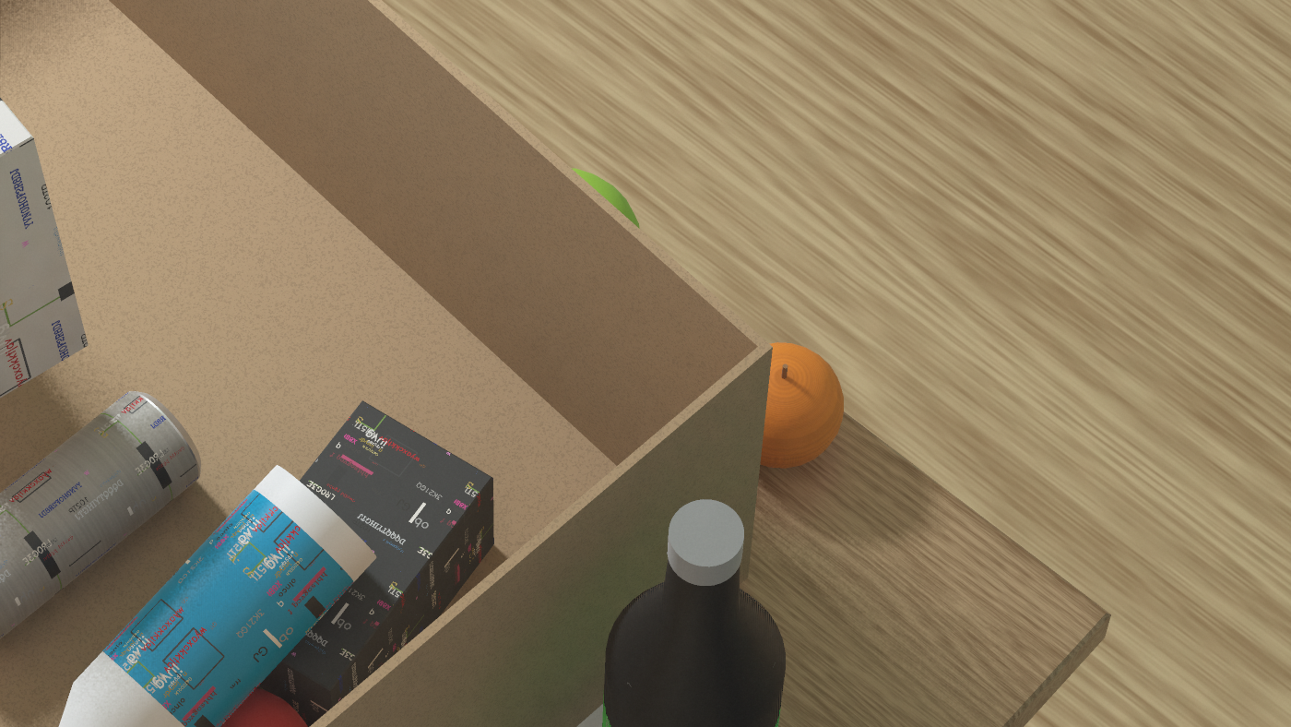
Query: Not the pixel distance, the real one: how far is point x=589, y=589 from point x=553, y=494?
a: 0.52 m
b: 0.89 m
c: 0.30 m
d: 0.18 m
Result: d: 0.18 m
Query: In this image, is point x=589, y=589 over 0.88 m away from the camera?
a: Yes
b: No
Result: a: Yes
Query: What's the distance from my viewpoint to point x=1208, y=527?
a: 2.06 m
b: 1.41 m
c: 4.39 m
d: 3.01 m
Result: d: 3.01 m
